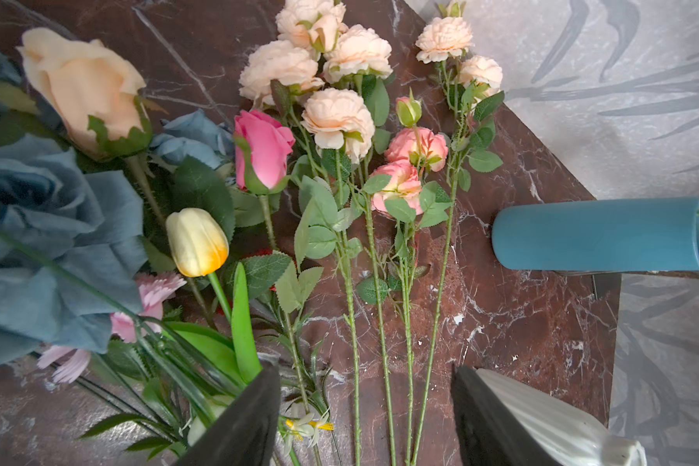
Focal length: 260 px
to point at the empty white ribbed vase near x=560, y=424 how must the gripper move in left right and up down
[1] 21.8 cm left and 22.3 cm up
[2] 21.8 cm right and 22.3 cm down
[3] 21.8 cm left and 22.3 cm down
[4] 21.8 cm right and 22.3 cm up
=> [2] 21.8 cm right and 22.3 cm down
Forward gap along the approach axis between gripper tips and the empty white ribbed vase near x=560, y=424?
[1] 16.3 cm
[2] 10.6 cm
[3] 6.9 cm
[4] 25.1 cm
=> [2] 10.6 cm
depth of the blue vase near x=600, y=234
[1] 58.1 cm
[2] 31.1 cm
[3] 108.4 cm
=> [2] 31.1 cm
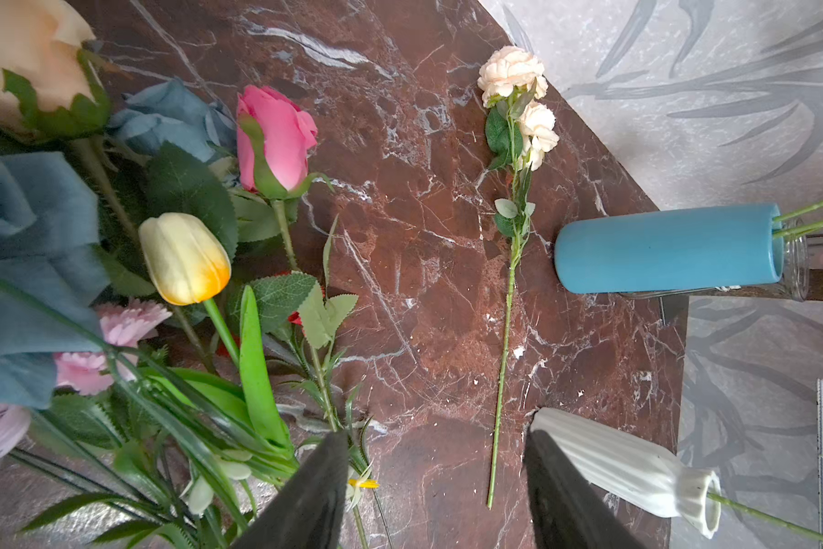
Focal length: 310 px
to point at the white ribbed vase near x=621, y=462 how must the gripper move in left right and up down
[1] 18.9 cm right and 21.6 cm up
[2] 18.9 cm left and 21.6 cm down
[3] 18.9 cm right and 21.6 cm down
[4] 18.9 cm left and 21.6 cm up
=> [3] 18.9 cm right and 21.6 cm down
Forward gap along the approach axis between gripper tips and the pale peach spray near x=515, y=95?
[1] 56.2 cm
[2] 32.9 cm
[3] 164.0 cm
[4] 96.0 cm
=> [2] 32.9 cm
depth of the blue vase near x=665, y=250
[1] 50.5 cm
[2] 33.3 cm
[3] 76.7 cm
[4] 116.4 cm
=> [2] 33.3 cm
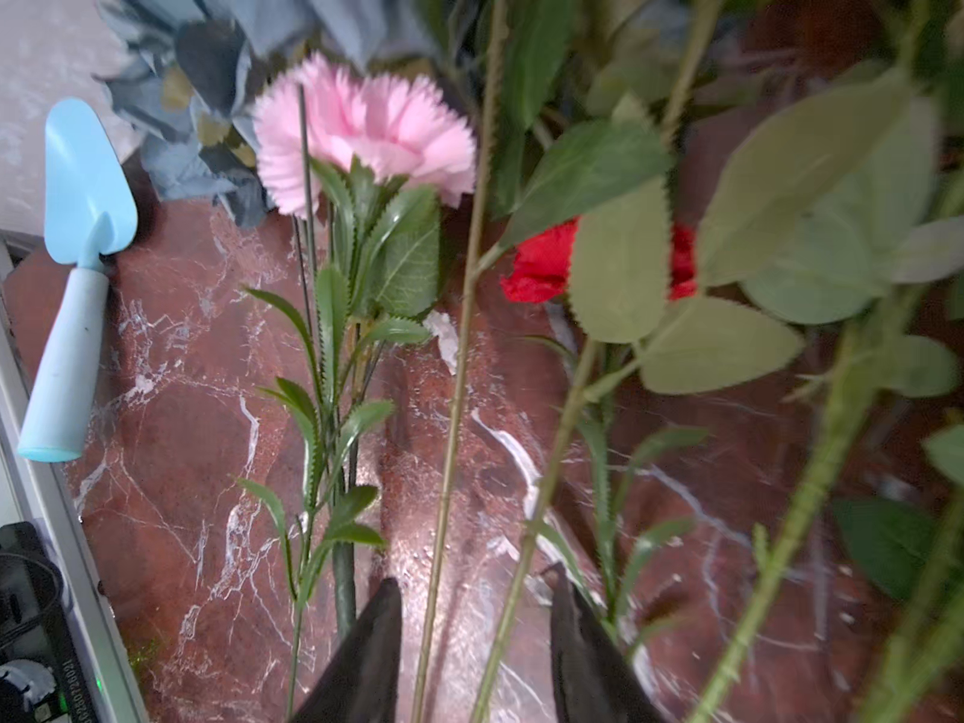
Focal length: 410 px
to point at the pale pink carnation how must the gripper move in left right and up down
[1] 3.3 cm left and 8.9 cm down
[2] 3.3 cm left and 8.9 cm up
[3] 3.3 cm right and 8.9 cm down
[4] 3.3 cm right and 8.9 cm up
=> [2] 3.3 cm left and 8.9 cm up
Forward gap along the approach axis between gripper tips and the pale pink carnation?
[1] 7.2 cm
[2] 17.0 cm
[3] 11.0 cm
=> [1] 7.2 cm
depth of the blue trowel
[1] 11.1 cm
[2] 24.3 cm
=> [2] 24.3 cm
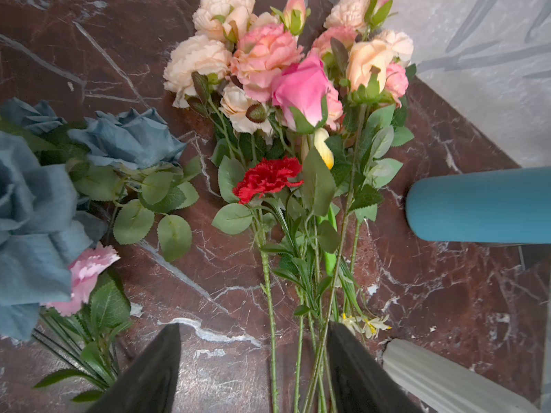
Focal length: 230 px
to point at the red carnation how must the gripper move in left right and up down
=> 1.1 cm right and 1.2 cm up.
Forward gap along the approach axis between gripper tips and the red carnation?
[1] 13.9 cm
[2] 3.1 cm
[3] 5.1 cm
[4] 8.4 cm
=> [1] 13.9 cm
